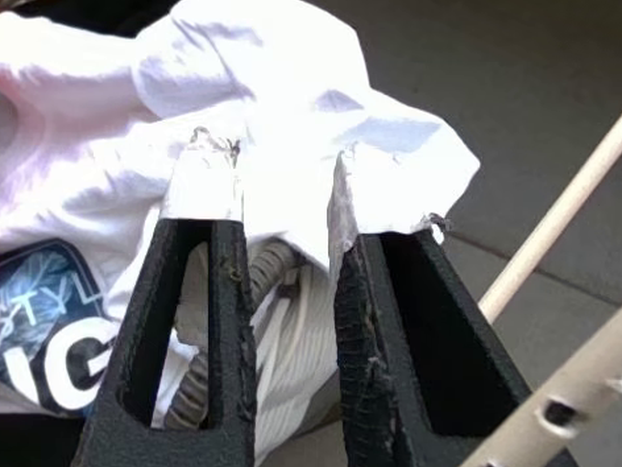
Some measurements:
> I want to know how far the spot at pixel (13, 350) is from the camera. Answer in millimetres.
411 mm
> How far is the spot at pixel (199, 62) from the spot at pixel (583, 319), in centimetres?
39.2 cm
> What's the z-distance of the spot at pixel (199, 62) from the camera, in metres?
0.337 m
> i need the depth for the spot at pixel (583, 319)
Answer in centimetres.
62.5 cm
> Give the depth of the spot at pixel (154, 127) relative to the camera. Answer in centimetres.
34.7 cm
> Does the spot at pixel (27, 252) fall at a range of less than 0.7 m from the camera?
yep
